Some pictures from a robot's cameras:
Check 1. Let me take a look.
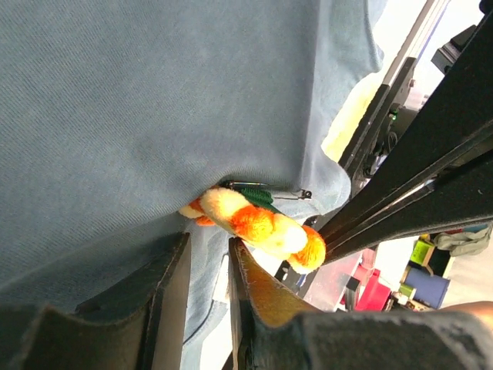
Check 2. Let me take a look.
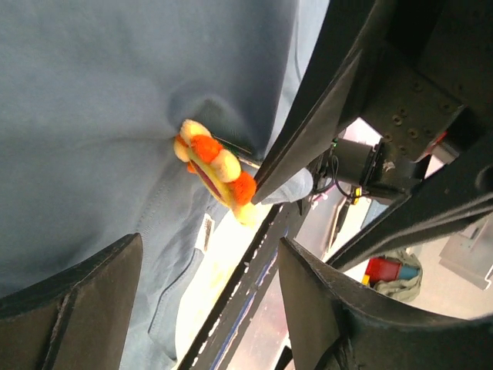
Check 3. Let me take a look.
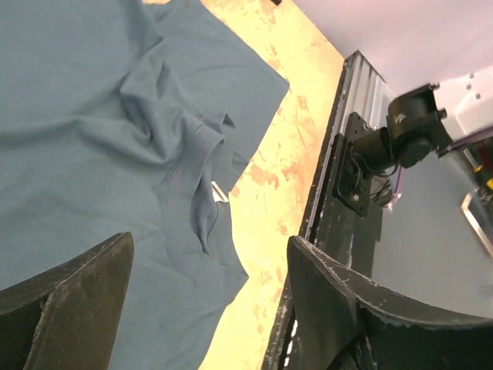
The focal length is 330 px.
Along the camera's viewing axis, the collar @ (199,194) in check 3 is 13.1 in out.
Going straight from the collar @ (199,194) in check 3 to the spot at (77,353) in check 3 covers 9.7 in.
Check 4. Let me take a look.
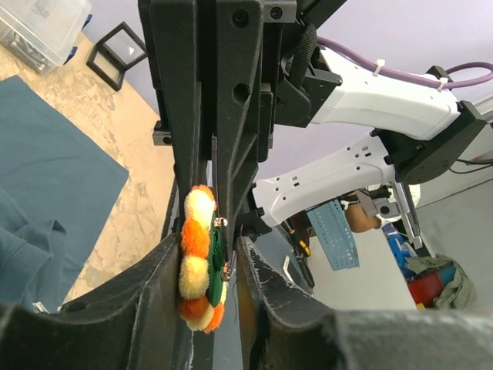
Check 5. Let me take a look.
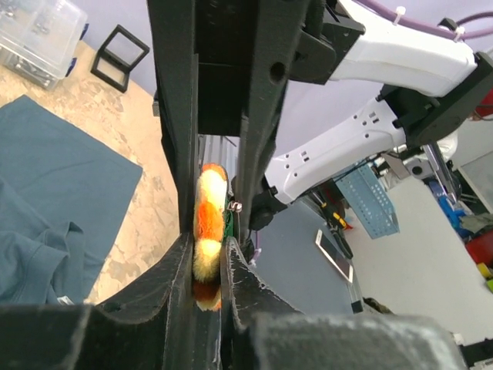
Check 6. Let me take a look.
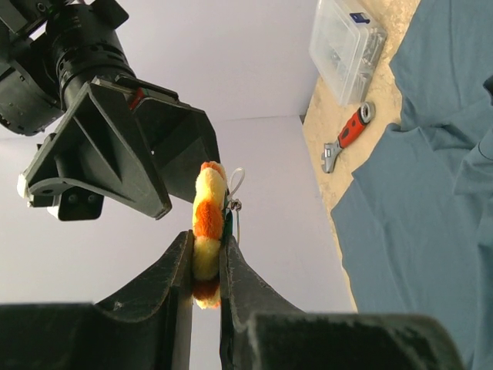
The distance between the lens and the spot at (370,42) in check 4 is 25.6 in.
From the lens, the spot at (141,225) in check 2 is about 6.8 in away.
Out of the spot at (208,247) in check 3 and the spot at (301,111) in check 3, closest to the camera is the spot at (208,247) in check 3.
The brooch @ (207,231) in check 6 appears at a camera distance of 5.1 in.
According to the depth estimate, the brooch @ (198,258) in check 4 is 5.0 in from the camera.
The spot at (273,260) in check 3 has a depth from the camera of 15.3 in.
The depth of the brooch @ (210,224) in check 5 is 5.0 in.
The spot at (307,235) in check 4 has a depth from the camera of 45.4 in.
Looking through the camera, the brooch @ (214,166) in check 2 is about 6.1 in away.
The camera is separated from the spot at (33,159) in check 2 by 4.2 in.
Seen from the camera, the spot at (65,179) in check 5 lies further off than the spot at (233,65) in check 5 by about 9.6 in.
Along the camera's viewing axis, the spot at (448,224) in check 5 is 100.7 in out.
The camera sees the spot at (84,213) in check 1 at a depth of 3.8 in.
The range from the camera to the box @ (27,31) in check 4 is 15.9 in.
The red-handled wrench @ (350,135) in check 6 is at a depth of 24.8 in.
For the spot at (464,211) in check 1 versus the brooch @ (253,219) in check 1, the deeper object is the brooch @ (253,219) in check 1.
